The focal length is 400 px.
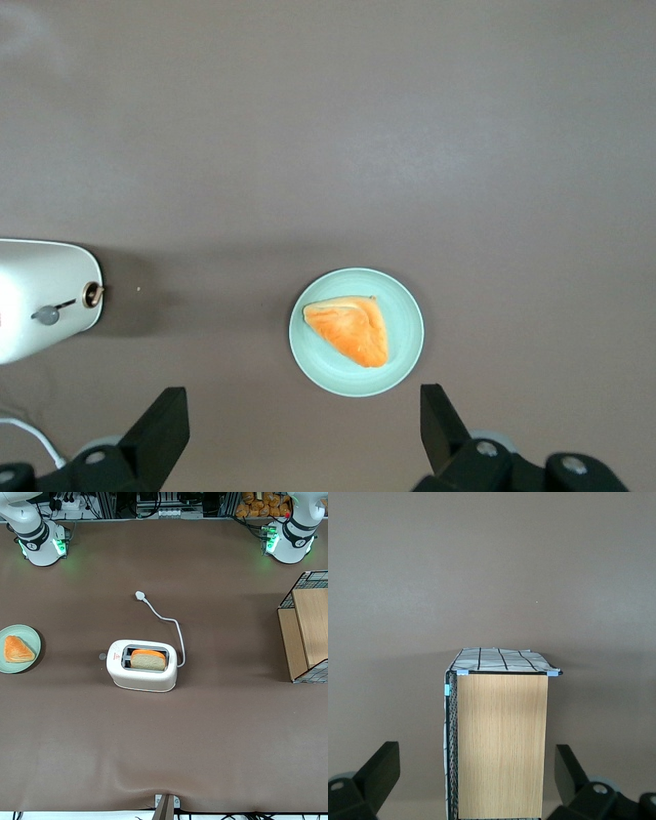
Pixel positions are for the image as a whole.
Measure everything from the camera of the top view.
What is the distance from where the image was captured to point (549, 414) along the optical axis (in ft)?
2.02

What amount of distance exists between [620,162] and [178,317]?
0.70m

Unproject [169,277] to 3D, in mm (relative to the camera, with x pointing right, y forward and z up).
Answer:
(-251, 606, -47)

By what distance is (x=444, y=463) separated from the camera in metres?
0.11

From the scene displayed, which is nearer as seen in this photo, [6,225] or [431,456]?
[431,456]

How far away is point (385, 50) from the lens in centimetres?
55.4

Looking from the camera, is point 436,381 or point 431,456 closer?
point 431,456

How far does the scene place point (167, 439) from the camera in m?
0.12

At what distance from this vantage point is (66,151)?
587 mm

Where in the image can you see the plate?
[407,361]

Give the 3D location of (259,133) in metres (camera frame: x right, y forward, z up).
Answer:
(-0.106, 0.574, 0.166)

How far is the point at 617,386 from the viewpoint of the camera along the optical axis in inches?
23.85

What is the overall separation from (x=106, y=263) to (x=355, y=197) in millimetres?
396

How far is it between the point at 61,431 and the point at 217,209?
0.46 m

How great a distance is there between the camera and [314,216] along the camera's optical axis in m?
0.59

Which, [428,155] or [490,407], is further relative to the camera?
[490,407]

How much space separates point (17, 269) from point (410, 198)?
51.2cm

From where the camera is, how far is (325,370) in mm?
605
